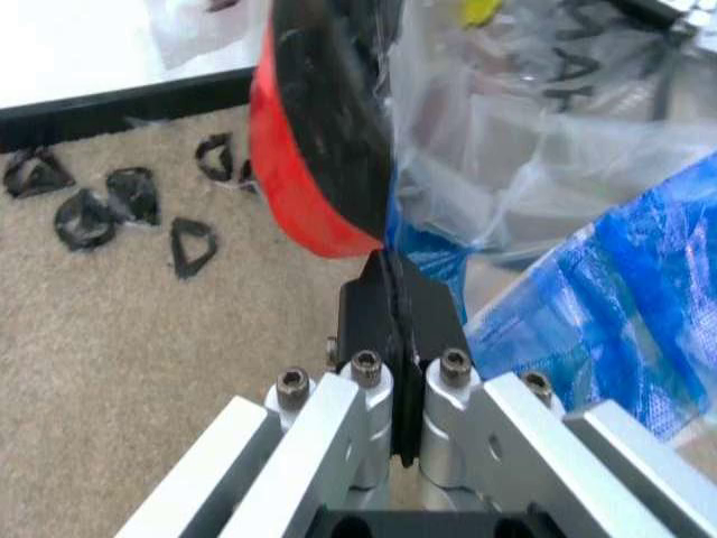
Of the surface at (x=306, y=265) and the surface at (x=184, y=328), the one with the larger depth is the surface at (x=306, y=265).
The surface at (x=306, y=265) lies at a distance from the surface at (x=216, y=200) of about 0.144 m.
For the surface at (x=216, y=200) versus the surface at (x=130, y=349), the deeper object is the surface at (x=216, y=200).
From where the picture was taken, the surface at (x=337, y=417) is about 0.072 m away.
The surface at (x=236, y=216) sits 0.517 m from the camera.
